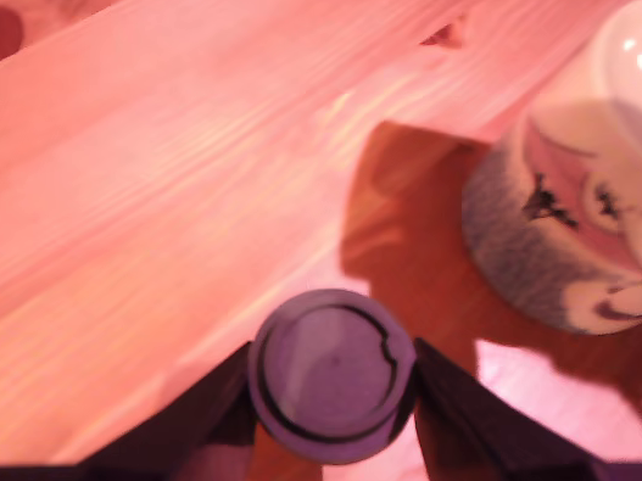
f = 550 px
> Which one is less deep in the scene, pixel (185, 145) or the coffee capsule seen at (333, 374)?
That's the coffee capsule seen at (333, 374).
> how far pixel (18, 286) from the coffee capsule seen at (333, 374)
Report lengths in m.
Looks like 0.124m.
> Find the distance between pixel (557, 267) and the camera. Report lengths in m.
It's roughly 0.170m from the lens.
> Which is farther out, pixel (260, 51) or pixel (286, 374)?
The farther one is pixel (260, 51).
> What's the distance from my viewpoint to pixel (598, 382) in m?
I'd say 0.193m.
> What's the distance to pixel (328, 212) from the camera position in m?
About 0.209m from the camera.
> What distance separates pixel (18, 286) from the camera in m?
Looks like 0.186m.
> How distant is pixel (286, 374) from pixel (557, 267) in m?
Estimated: 0.097m.
